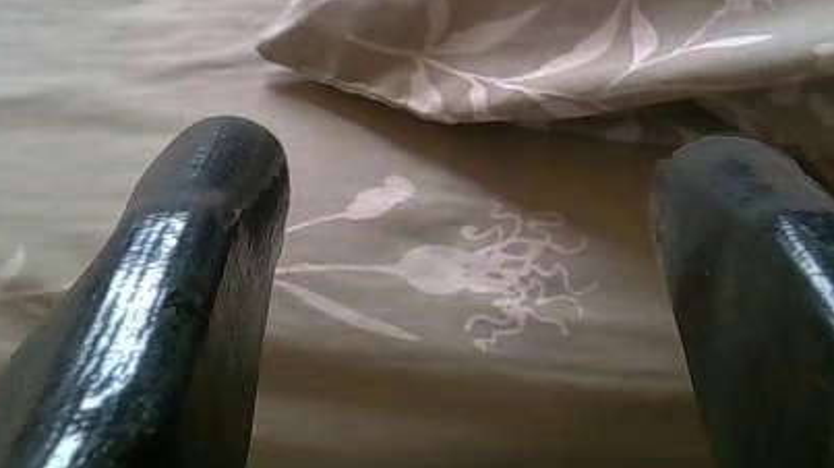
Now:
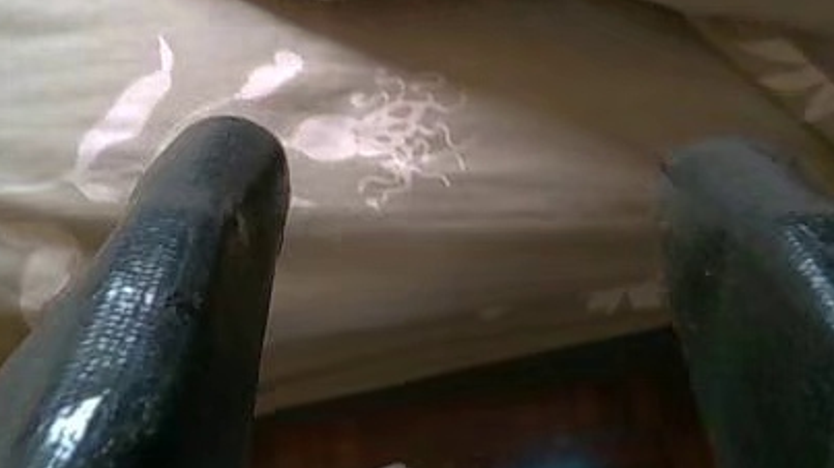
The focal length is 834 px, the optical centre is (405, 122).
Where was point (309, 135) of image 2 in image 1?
[415, 264]
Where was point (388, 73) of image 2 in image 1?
[504, 208]
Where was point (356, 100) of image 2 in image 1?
[468, 232]
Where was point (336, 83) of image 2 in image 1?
[448, 213]
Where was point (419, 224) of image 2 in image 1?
[534, 375]
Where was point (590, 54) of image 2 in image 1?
hidden
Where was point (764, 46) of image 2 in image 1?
out of view
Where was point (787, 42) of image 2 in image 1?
out of view
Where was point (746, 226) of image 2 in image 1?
on the gripper
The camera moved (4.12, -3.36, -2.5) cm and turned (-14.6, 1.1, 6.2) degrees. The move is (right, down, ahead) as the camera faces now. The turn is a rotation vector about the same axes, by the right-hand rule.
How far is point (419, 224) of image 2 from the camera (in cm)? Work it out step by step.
In image 1: (534, 375)
Lens distortion: small
With the camera's turn undone = (534, 375) rotated by (14.6, -1.1, -6.2) degrees = (527, 141)
Disparity in x = 527 − 419 = 108 px
Pixels from centre = 527 − 405 = 122 px
Depth = (focal length × move right − pixels from centre × move ahead) / disparity = (834 × 4.12 − 122 × (-2.5)) / 108 = (3436.08 − (-305)) / 108 = 3741.08 / 108 = 34.6 cm
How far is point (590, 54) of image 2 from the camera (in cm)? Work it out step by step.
In image 1: hidden, so can't triangulate
Depth by eye ≈ 34.9 cm
